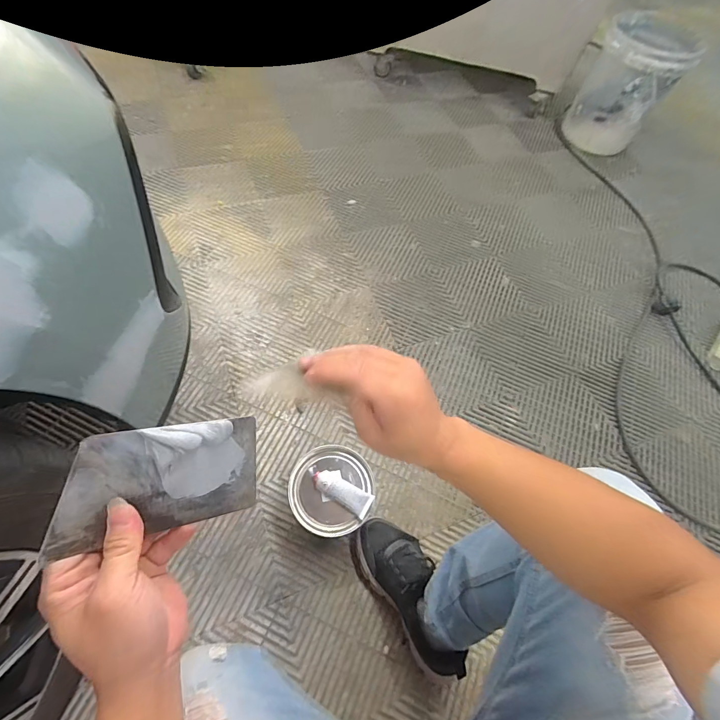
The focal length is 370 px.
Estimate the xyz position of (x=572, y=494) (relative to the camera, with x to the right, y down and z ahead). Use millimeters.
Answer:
(163, 103, 284)

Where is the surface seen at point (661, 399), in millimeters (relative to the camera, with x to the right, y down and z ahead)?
(749, 98, 925)

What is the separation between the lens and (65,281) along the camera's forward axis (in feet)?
1.057

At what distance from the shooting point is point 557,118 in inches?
53.21

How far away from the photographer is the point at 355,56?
1.448 metres

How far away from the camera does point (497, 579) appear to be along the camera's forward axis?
0.459 m

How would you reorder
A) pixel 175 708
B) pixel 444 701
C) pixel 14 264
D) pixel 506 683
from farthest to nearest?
pixel 444 701, pixel 506 683, pixel 14 264, pixel 175 708

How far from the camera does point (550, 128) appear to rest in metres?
1.362

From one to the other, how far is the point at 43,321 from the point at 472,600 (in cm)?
58.8

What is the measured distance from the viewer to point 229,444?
0.285 metres

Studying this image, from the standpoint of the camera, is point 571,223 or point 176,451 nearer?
point 176,451

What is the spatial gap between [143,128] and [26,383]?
116.7 centimetres

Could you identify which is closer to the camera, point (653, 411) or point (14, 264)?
point (14, 264)

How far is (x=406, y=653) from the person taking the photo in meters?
0.631

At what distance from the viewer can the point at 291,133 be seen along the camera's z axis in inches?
49.06

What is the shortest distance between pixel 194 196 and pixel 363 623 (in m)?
1.143

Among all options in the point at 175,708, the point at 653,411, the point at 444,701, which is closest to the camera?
the point at 175,708

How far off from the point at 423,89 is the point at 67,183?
149.2cm

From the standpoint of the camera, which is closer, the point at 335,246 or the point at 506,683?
the point at 506,683

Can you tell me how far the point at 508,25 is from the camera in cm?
124.4

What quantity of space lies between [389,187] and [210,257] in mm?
592

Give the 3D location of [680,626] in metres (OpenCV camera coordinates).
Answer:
(0.203, 0.169, 0.236)

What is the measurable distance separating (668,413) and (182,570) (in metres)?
1.121
